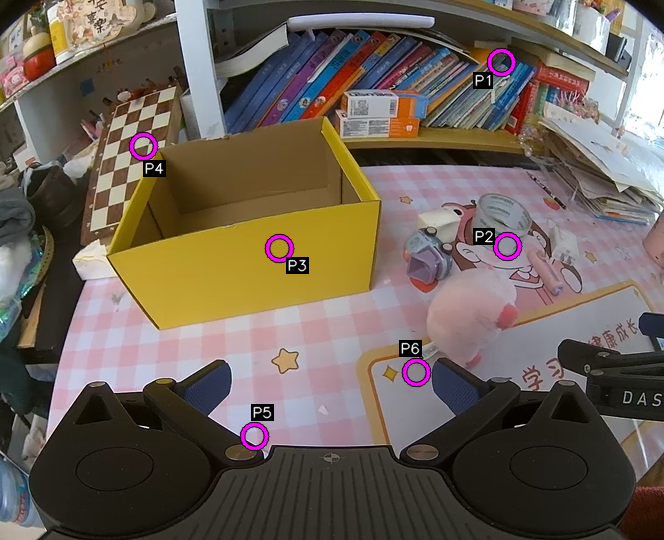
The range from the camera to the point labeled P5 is 9.2 inches.
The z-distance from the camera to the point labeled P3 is 10.1 inches.
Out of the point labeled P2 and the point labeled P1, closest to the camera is the point labeled P2.
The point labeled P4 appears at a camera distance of 14.6 inches.
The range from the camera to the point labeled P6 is 10.7 inches.
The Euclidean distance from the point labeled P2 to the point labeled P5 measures 14.5 inches.
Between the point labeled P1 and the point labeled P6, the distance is 26.9 inches.
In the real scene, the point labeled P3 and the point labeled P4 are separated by 12.7 inches, point to point.
